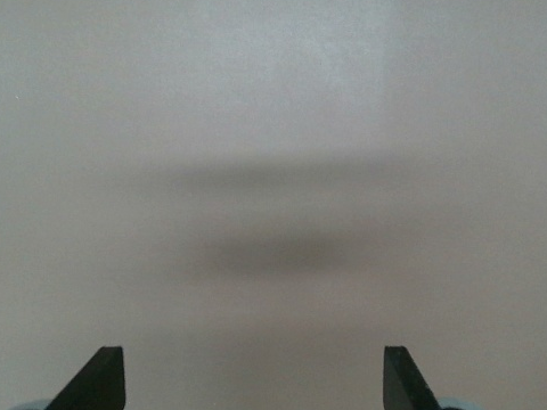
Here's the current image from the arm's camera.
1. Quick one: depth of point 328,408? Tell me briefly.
Looks like 20.8 in.
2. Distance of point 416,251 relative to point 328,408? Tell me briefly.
~8.5 in
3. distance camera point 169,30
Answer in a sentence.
That's 17.3 in.
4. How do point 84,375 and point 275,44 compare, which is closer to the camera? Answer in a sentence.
That's point 84,375.
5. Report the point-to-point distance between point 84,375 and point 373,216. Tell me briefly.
Looks like 15.0 in.
